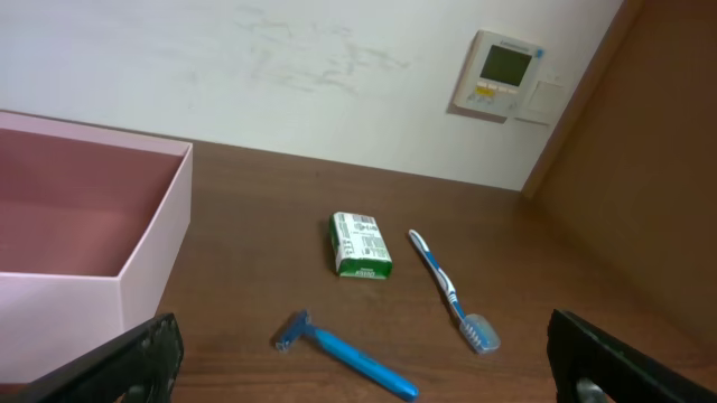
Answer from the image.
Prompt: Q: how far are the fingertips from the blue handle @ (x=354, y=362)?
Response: Roughly 21.0 centimetres.

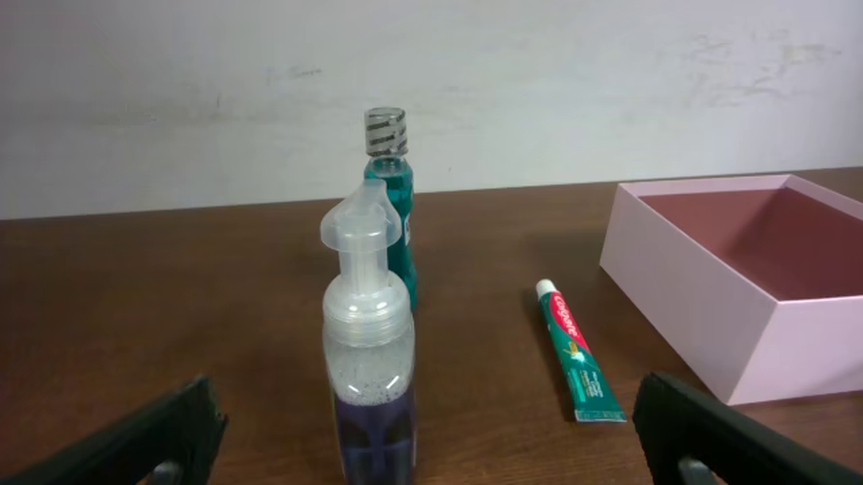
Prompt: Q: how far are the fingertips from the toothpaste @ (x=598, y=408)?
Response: Roughly 24.0 centimetres.

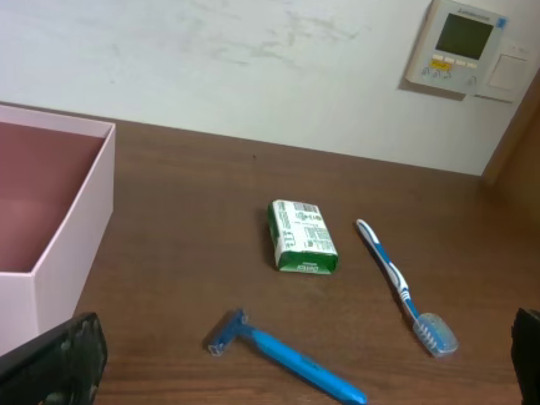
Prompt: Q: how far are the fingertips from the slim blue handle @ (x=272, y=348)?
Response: Roughly 20.9 centimetres.

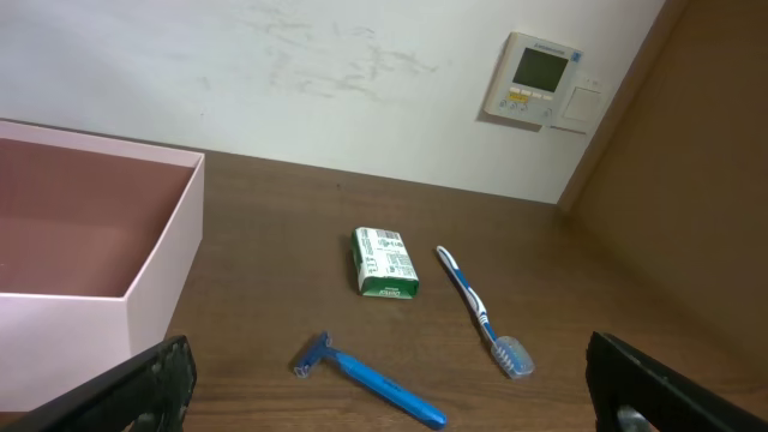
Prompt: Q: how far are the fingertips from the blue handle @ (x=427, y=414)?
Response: Roughly 21.2 centimetres.

